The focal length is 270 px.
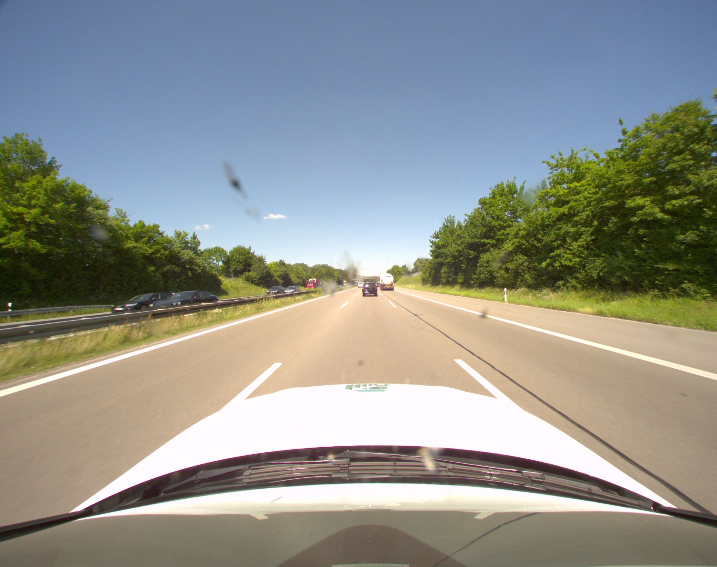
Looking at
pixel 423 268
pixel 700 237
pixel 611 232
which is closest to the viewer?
pixel 700 237

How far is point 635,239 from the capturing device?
14570 mm

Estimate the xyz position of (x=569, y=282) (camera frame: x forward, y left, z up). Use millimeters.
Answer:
(18650, -14357, -68)

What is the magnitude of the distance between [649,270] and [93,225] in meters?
44.3

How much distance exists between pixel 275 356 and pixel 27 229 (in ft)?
102

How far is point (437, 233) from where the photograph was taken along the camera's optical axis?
169 ft

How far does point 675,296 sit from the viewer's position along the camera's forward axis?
1213 cm

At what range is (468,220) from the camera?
34.0m

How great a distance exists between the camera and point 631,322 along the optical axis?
377 inches

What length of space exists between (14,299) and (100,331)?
1071 inches

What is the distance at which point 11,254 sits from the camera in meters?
23.1

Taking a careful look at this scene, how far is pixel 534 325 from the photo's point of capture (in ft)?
29.7

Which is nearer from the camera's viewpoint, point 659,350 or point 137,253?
point 659,350

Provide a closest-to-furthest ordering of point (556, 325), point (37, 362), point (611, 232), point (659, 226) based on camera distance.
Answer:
point (37, 362), point (556, 325), point (659, 226), point (611, 232)

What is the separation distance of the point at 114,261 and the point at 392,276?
4076 cm

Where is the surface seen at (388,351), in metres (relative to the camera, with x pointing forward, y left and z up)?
(5.97, -0.55, -1.52)

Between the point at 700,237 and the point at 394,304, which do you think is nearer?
the point at 700,237

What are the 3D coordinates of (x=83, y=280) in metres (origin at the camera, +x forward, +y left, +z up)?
(27.92, 29.12, 0.17)

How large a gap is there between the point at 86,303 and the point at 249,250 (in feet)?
176

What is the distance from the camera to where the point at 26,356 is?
17.4ft

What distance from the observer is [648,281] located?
13697 mm

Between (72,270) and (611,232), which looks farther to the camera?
(72,270)

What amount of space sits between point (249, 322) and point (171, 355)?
5199 millimetres
